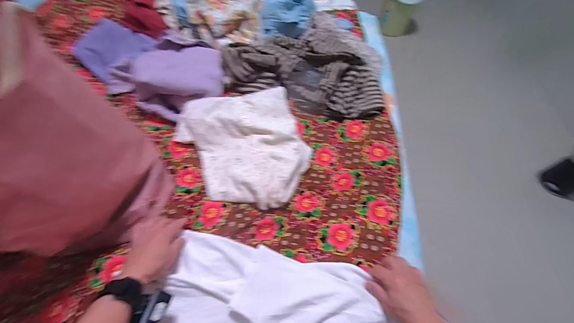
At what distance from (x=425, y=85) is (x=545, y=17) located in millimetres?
707

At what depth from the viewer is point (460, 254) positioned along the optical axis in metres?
1.53

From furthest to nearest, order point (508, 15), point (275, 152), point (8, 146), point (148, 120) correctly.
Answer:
1. point (508, 15)
2. point (148, 120)
3. point (275, 152)
4. point (8, 146)

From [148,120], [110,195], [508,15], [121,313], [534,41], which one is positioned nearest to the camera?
[121,313]

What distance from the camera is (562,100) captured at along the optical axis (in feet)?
3.32

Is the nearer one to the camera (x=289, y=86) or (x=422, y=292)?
(x=422, y=292)

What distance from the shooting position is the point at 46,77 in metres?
0.32

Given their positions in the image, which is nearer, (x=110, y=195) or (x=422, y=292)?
(x=422, y=292)

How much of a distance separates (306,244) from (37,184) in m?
0.45

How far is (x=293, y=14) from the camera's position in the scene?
2.558 ft

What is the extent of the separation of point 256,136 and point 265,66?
23.8 centimetres

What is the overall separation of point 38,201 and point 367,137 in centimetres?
65.2

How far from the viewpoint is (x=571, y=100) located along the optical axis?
0.97 metres

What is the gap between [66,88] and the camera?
35.0 centimetres

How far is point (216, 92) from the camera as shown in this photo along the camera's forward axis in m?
0.67

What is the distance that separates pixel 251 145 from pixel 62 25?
724 millimetres

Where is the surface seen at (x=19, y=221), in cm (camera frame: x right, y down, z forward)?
(-39.6, 8.9, 36.6)

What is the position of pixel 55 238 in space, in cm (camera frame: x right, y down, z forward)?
(-40.0, 13.4, 42.9)

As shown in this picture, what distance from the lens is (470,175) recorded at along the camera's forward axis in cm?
150.0

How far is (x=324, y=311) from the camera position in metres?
0.46

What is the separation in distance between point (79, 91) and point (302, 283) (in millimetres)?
496

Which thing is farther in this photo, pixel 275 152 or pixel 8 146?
pixel 275 152

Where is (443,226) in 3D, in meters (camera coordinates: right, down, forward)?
(1.056, 0.436, 1.704)
